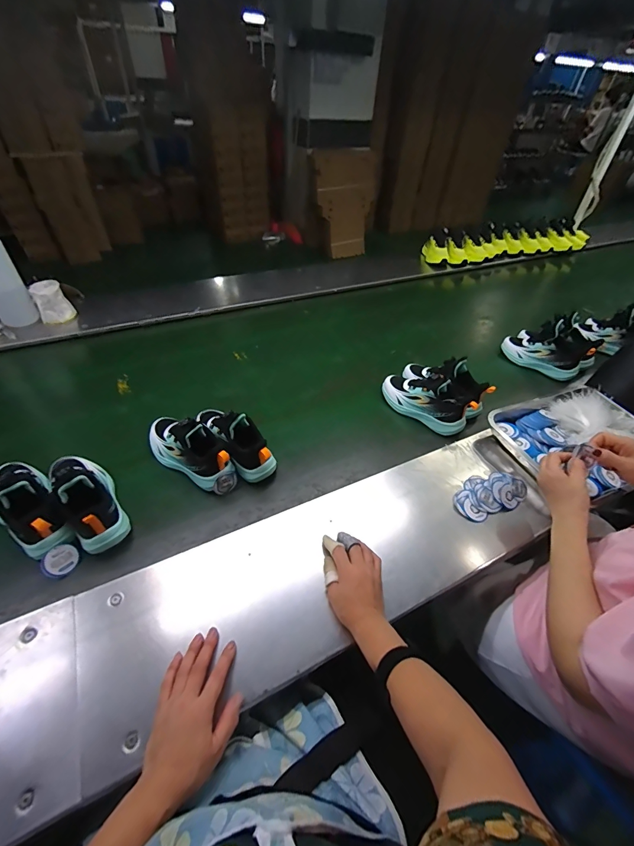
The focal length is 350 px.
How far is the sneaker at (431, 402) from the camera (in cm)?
82.3
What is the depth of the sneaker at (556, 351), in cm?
98.4
